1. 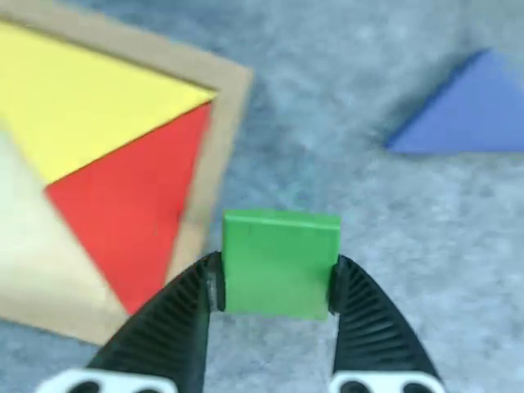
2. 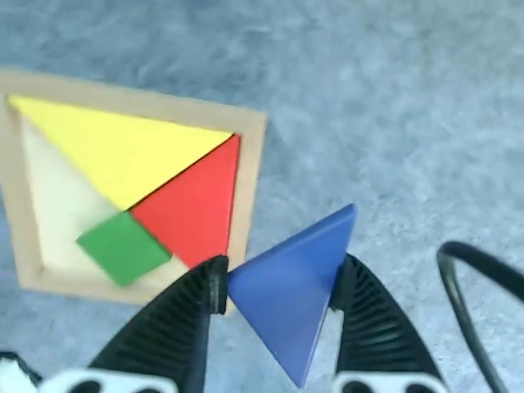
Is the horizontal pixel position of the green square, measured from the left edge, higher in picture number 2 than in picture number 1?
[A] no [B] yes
[A]
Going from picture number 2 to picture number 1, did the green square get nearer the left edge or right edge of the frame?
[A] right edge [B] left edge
[A]
